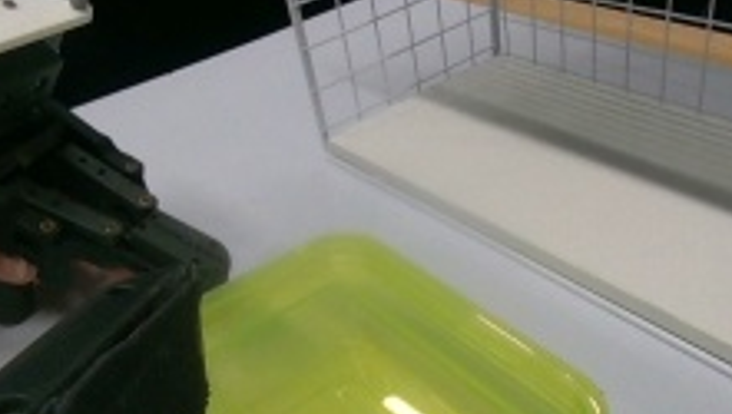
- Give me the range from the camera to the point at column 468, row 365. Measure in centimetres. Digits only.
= 26
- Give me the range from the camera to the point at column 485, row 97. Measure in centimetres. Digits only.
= 46
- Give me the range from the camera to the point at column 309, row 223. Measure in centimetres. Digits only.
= 40
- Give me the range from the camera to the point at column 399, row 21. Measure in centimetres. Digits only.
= 64
